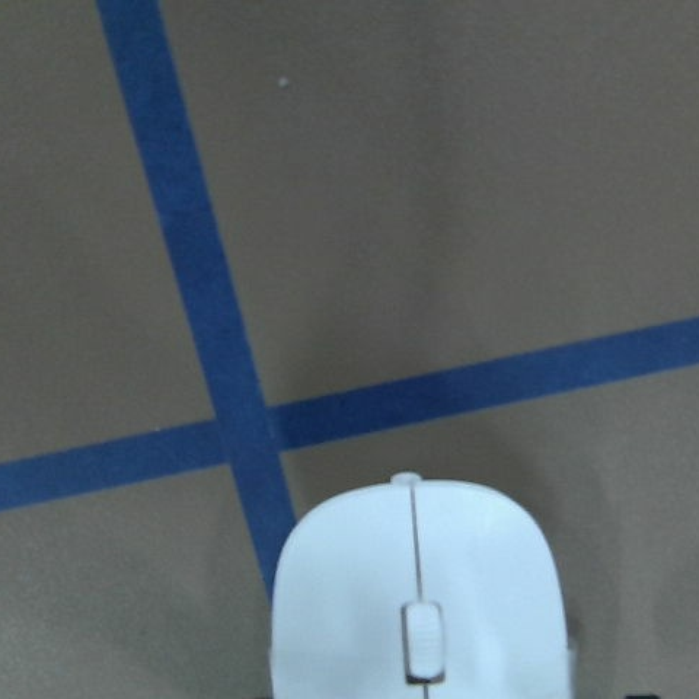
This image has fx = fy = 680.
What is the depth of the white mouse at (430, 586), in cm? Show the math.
Actual span ≈ 5.0 cm
Opposite edges: (275, 586), (558, 586)
Apparent span = 558 - 275 = 283 px
Distance from the camera = focal length · actual span / apparent span = 680 · 5.0 / 283 = 12.0 cm
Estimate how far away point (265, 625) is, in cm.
14.9
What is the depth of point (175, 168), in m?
0.12
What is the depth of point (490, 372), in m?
0.14
